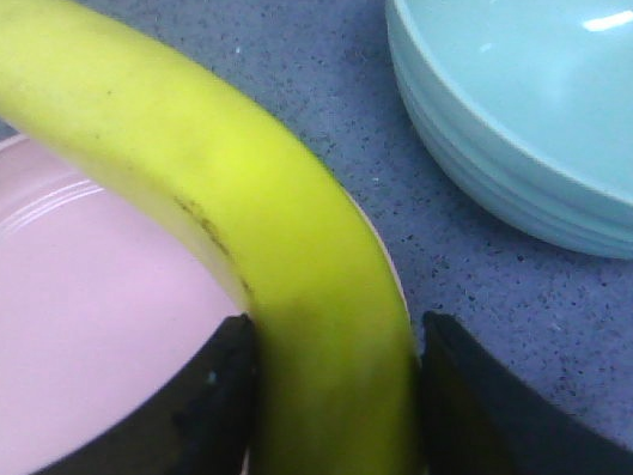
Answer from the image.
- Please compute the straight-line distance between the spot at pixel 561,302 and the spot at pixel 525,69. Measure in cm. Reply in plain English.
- The spot at pixel 561,302 and the spot at pixel 525,69 are 11.5 cm apart.
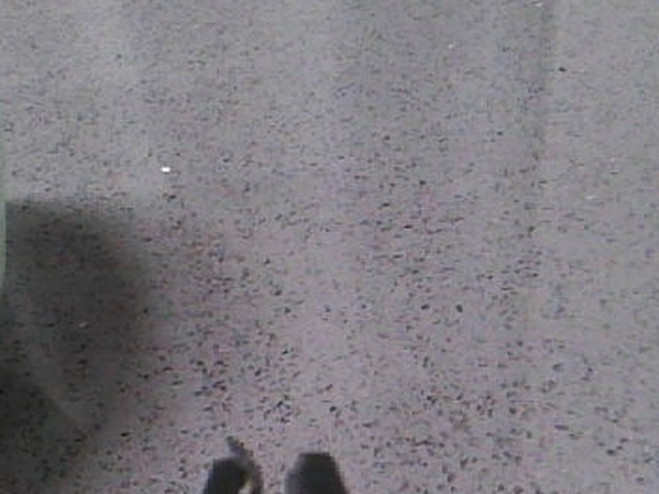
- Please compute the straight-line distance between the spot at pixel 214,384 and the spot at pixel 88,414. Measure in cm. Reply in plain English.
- The spot at pixel 214,384 and the spot at pixel 88,414 are 4.1 cm apart.
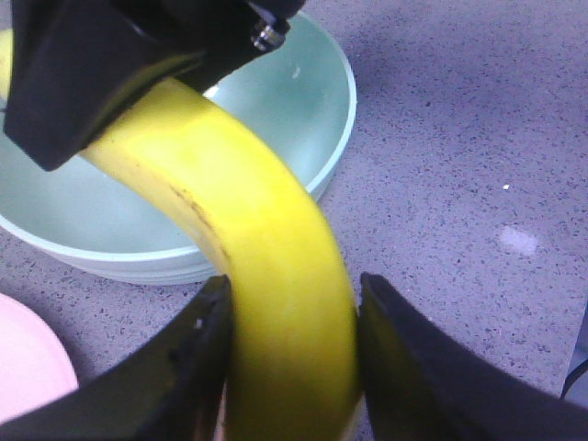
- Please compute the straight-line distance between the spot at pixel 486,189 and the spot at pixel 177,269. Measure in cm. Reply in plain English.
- The spot at pixel 486,189 and the spot at pixel 177,269 are 22.5 cm apart.
